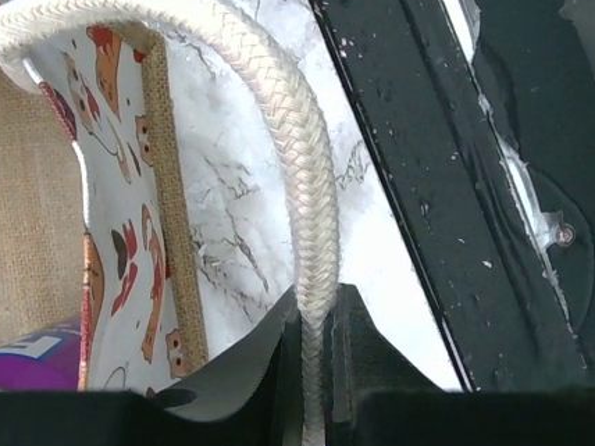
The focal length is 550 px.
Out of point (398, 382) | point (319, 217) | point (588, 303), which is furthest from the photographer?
point (588, 303)

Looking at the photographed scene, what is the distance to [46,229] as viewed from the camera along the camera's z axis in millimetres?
285

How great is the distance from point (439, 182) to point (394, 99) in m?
0.050

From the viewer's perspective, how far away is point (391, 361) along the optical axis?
3.51 inches

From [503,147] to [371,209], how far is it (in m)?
0.077

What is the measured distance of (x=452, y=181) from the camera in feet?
0.933

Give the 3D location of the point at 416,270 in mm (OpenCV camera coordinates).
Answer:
(63, 25, 285)

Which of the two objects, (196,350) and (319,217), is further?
(196,350)

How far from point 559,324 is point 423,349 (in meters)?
0.075

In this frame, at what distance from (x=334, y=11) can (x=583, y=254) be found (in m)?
0.185

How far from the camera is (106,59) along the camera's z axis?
0.750ft

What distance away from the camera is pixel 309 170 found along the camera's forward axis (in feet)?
0.335

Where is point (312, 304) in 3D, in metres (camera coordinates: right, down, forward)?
(0.003, 0.018, 0.118)

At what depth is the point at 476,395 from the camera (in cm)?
3.3

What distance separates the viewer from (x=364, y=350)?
95 mm

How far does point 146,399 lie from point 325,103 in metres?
0.262

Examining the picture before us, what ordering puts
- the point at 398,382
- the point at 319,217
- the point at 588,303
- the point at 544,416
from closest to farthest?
the point at 544,416 → the point at 398,382 → the point at 319,217 → the point at 588,303

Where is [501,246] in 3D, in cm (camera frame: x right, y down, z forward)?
(10.9, 1.3, 28.3)

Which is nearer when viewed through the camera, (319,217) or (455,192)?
(319,217)

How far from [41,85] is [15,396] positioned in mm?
125

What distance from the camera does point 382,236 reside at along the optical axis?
285 millimetres

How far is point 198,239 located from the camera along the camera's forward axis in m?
0.286

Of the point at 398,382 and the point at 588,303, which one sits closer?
the point at 398,382
